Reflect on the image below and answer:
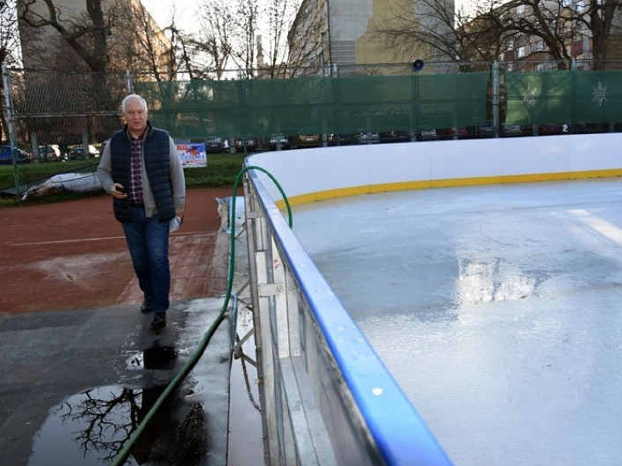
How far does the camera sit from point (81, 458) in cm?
252

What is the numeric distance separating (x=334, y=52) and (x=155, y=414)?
1777 inches

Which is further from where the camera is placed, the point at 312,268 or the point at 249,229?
the point at 249,229

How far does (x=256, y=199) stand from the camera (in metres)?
3.21

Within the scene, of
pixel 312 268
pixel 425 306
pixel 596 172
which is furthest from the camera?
pixel 596 172

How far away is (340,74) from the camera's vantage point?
1488cm

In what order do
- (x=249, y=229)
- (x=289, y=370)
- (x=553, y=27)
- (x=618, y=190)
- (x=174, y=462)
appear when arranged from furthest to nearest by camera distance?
(x=553, y=27) → (x=618, y=190) → (x=249, y=229) → (x=174, y=462) → (x=289, y=370)

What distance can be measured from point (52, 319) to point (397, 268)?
320cm

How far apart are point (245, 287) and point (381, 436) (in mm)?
4231

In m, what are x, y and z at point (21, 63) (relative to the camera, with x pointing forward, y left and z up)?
(32.99, 15.91, 9.33)

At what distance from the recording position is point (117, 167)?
13.4 feet

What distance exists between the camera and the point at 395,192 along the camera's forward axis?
487 inches

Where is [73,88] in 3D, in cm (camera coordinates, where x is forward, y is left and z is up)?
(1286, 510, 312)

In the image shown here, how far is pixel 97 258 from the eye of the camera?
6.76 meters

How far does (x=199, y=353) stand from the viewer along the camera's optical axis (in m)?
3.61

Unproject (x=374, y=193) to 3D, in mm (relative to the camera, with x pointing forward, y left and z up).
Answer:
(12349, -1340, 831)

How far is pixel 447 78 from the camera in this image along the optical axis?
1527 cm

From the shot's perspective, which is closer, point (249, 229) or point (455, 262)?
point (249, 229)

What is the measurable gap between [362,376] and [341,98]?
14415 mm

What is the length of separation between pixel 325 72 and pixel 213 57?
56.9 ft

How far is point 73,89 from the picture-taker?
1286 cm

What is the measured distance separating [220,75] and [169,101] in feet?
4.84

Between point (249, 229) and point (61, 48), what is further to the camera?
point (61, 48)
